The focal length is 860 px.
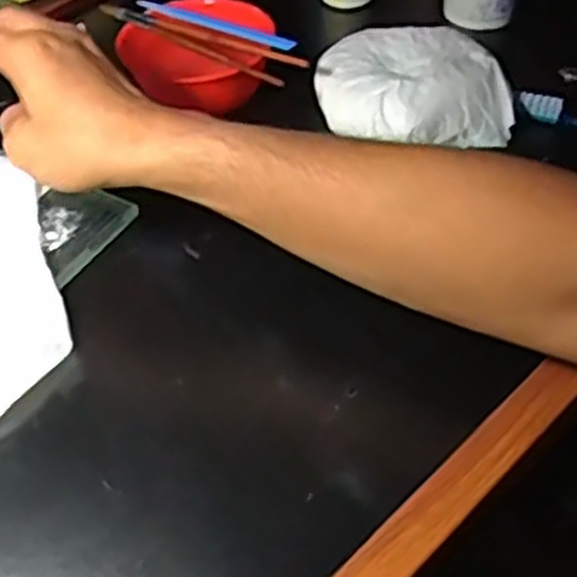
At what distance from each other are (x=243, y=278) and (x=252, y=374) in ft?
0.234

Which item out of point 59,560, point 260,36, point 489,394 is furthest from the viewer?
point 260,36

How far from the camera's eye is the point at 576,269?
0.366 metres

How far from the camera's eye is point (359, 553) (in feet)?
1.249

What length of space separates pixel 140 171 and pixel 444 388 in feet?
0.663

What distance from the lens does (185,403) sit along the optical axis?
1.458ft

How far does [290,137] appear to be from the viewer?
41.3 cm

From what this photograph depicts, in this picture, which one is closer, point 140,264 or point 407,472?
point 407,472

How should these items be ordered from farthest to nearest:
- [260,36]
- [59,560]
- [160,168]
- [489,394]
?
[260,36]
[489,394]
[160,168]
[59,560]

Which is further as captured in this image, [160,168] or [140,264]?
[140,264]

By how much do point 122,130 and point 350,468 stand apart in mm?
202

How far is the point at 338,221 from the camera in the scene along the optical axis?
40.5cm

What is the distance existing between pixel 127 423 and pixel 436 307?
6.50 inches

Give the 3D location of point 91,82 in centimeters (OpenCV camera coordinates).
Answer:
(-10.2, -10.7, 43.7)

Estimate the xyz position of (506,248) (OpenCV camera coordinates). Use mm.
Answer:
(94, -17, 376)

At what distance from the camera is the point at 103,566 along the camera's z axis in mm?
381

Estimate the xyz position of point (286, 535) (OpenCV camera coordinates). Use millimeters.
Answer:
(-1, 112, 395)

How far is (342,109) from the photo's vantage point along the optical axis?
572 millimetres

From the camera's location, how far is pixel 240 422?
1.419ft

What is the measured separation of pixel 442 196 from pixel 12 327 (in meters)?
0.240

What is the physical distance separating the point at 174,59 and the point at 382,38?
15.3 cm

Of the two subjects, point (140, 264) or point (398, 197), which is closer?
point (398, 197)

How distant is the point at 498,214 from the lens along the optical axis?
0.371 meters
